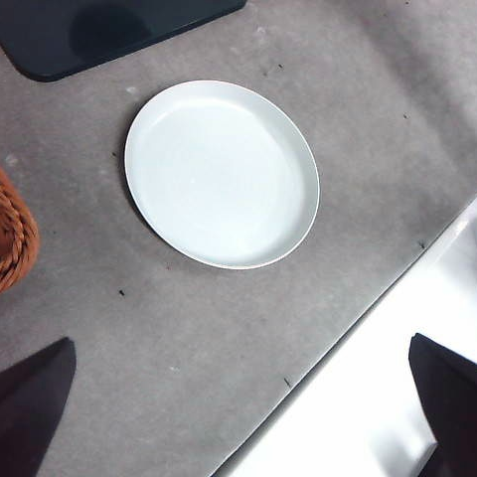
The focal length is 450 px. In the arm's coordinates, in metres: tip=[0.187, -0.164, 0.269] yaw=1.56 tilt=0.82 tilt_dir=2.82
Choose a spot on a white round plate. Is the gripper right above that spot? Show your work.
White round plate: at (222, 174)
Spot straight below the gripper: (142, 406)
Gap right in the picture ≈ 0.056 m
Gap up in the picture ≈ 0.205 m
Picture right, in the arm's axes = (cos(yaw), sin(yaw)) = (cos(1.56), sin(1.56)) = (0.011, 1.000)
Picture up, in the arm's axes = (-sin(yaw), cos(yaw)) = (-1.000, 0.011)
Move = gap right × picture right + gap up × picture up = 0.056 × (0.011, 1.000) + 0.205 × (-1.000, 0.011) = (-0.204, 0.058) m
Goal = tip + move = (0.187, -0.164) + (-0.204, 0.058) = (-0.017, -0.106) m
Distance to move = √((-0.204)² + 0.058²) = 0.212 m
Lined up (within 0.02 m)? 0.212 ≥ 0.02, so no
